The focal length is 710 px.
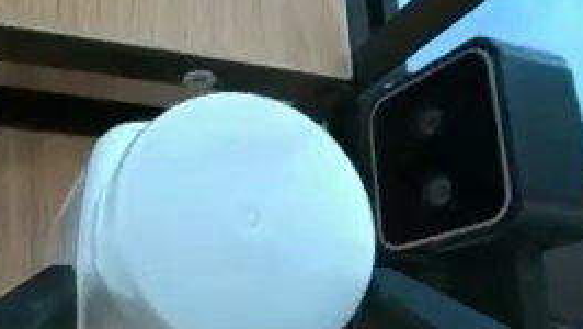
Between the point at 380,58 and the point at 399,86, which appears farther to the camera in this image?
the point at 399,86

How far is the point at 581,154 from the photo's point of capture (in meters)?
0.18

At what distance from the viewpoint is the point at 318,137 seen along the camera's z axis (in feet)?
0.37

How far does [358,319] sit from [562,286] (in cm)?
72.5

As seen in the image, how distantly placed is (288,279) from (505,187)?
8.2 centimetres

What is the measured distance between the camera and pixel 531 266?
0.17 metres

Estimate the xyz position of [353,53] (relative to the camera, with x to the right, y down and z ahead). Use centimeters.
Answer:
(1.4, -2.6, 17.3)

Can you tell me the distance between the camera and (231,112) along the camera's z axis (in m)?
0.11

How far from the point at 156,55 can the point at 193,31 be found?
1.1 centimetres

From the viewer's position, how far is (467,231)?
0.17 meters

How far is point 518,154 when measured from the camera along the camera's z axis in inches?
6.68

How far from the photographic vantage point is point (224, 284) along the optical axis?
99 mm

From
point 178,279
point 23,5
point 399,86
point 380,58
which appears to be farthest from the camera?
point 399,86

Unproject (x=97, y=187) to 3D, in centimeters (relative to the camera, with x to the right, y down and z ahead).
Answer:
(-3.1, 0.4, 11.0)

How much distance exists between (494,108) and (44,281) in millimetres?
116

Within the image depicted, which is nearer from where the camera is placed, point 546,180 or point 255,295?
point 255,295

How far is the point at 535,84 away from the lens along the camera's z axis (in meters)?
0.18

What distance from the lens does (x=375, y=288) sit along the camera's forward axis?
102 mm

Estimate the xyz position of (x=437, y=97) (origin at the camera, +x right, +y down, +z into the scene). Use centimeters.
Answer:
(3.5, -1.6, 18.7)

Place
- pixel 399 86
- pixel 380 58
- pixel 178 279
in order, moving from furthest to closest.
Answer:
pixel 399 86 > pixel 380 58 > pixel 178 279

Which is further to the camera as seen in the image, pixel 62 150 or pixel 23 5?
pixel 62 150

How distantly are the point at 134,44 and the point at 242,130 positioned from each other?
0.05 meters
